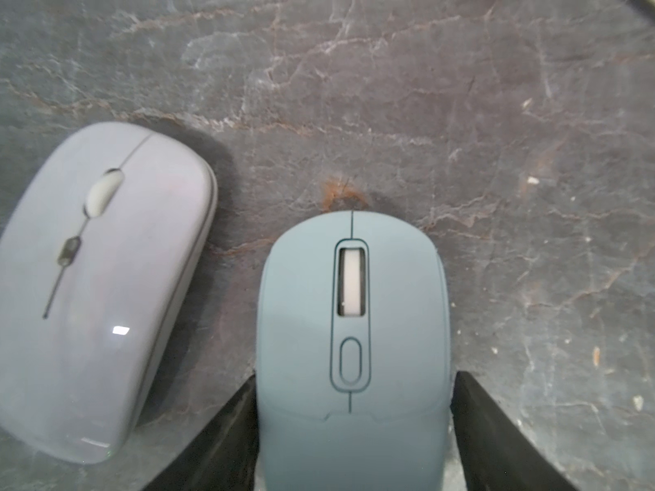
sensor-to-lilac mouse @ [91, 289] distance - 9 centimetres
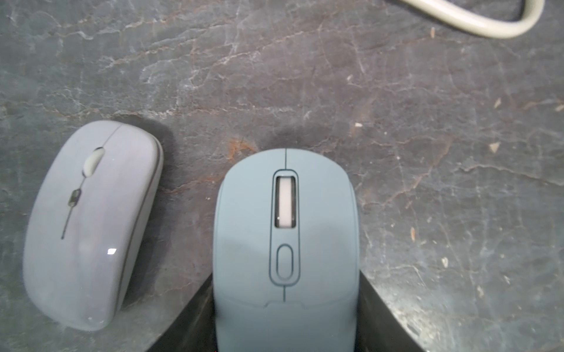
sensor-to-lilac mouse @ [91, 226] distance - 10 centimetres
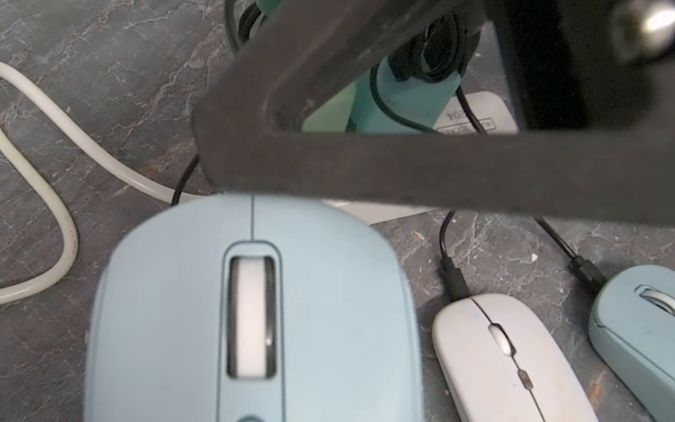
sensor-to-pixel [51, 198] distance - 22 centimetres
